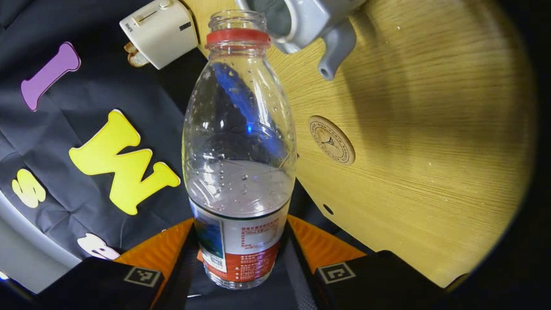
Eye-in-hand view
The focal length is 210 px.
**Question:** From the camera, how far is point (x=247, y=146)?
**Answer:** Approx. 3.4 inches

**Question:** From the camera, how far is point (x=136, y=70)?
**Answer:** Approx. 17.2 inches

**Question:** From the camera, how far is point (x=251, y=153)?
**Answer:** Approx. 3.5 inches

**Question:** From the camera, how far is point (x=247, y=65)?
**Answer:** Approx. 3.3 inches

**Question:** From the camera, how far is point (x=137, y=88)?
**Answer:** Approx. 17.7 inches

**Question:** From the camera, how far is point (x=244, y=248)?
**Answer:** Approx. 4.2 inches

